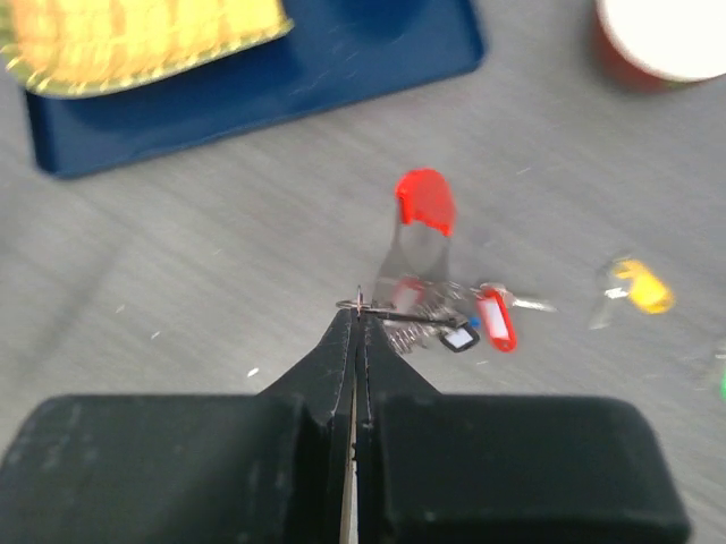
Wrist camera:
Prompt: Which piece, left or right, would the red tag seen at (490,303) land in if the picture were sliced top to bottom at a point between the yellow key seen at (651,295) and the red tag seen at (490,303)?
Response: left

Prompt: After a 90-degree counterclockwise rotation of the image, is the red tag seen at (490,303) positioned below or above the yellow key seen at (651,295)?
Response: below

